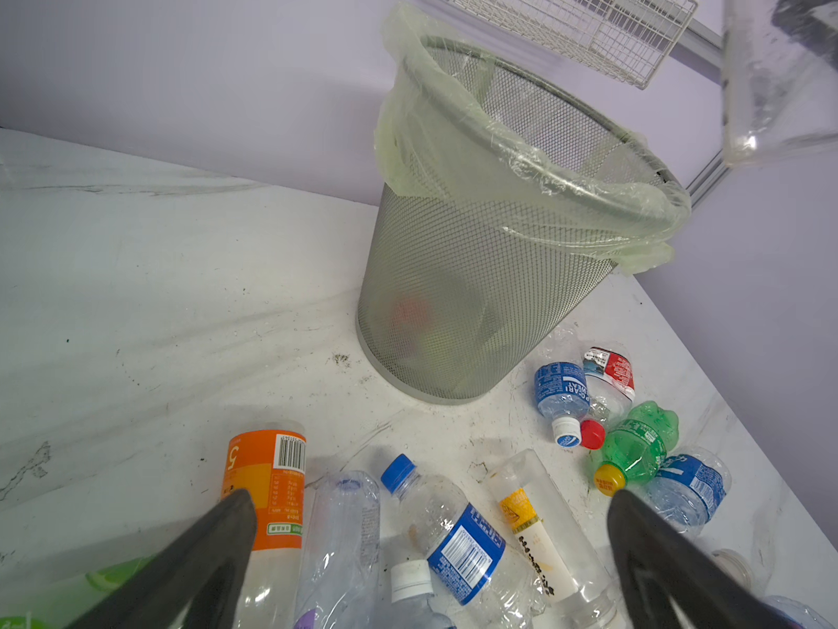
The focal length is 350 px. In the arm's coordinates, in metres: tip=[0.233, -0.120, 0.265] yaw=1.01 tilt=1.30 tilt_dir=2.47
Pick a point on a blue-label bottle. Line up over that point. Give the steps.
Blue-label bottle: pixel (459, 539)
Where the gripper would land: below the image
Offset right in the image ~ 0.095 m
Offset up in the image ~ 0.053 m
Image right, in the arm's axes = (cos(yaw), sin(yaw)) = (cos(1.01), sin(1.01)) = (0.532, 0.847)
Image up, in the arm's axes = (-sin(yaw), cos(yaw)) = (-0.847, 0.532)
Move = offset right * image right + offset up * image up = 0.095 * (0.532, 0.847) + 0.053 * (-0.847, 0.532) = (0.006, 0.109) m
Goal = tip + move = (0.233, -0.120) + (0.006, 0.109) = (0.239, -0.011) m
Distance to move = sqrt(0.006**2 + 0.109**2) = 0.109 m
Already lined up (within 0.02 m)? 0.109 >= 0.02, so no
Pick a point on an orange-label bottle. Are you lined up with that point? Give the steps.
Orange-label bottle: pixel (267, 490)
Where the gripper would land: below the image
Offset right in the image ~ -0.054 m
Offset up in the image ~ 0.065 m
Image right, in the arm's axes = (cos(yaw), sin(yaw)) = (cos(1.01), sin(1.01)) = (0.532, 0.847)
Image up, in the arm's axes = (-sin(yaw), cos(yaw)) = (-0.847, 0.532)
Move = offset right * image right + offset up * image up = -0.054 * (0.532, 0.847) + 0.065 * (-0.847, 0.532) = (-0.084, -0.011) m
Goal = tip + move = (0.233, -0.120) + (-0.084, -0.011) = (0.149, -0.131) m
Distance to move = sqrt((-0.084)**2 + (-0.011)**2) = 0.085 m
Lined up (within 0.02 m)? 0.085 >= 0.02, so no
